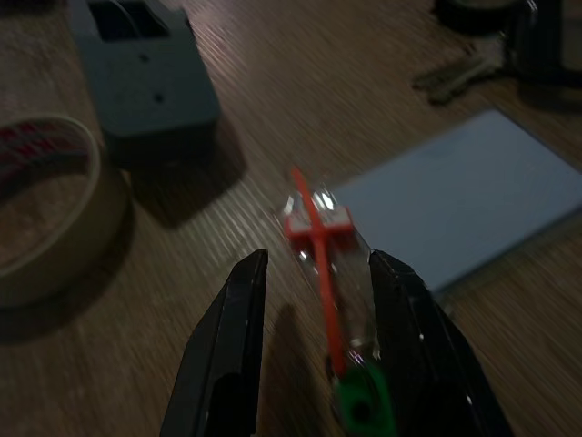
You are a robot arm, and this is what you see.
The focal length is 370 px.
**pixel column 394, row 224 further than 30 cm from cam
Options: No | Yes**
No

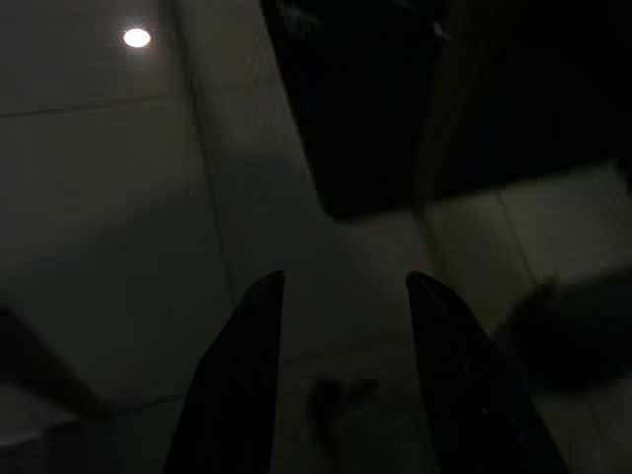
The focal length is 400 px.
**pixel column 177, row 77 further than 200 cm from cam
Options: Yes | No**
No

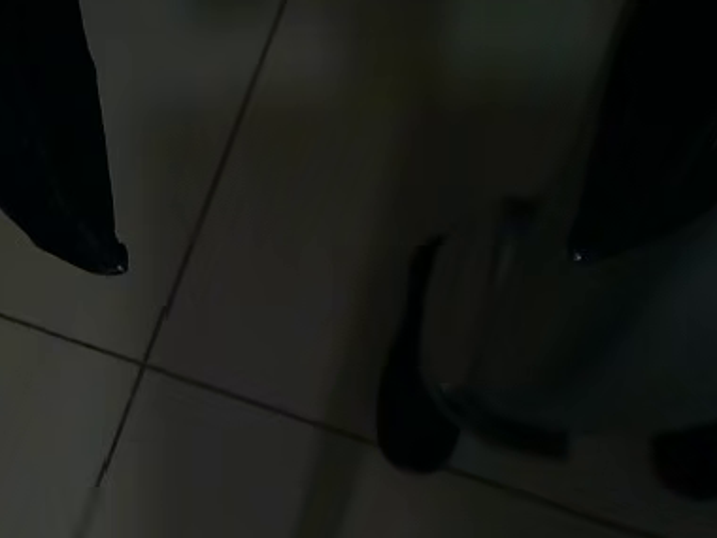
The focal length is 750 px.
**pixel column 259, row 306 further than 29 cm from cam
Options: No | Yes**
Yes

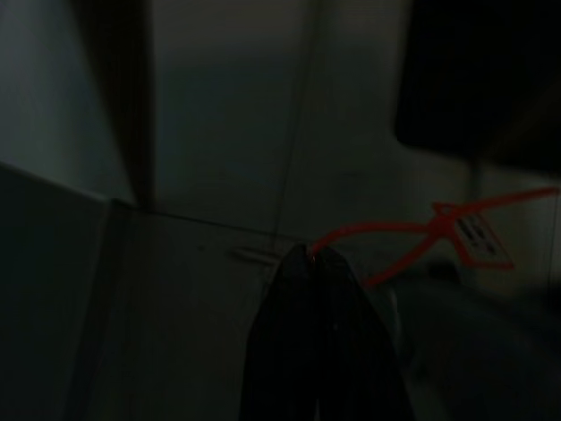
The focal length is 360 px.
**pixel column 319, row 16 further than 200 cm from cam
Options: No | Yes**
No

